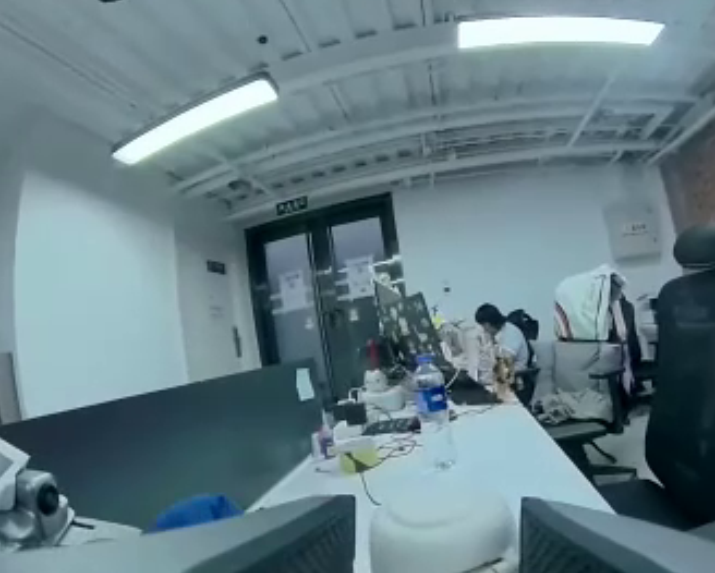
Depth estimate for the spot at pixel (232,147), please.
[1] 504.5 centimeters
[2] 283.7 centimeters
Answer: 2
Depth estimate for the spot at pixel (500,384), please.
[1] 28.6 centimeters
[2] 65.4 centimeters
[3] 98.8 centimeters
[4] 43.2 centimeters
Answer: 3
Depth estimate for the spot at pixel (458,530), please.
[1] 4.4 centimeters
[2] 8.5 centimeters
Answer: 2
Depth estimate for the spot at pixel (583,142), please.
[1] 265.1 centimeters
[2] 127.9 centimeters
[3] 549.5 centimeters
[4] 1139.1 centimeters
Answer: 1
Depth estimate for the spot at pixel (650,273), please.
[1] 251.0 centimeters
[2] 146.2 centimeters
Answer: 1
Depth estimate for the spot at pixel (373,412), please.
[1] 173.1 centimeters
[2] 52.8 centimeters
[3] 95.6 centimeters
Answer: 3
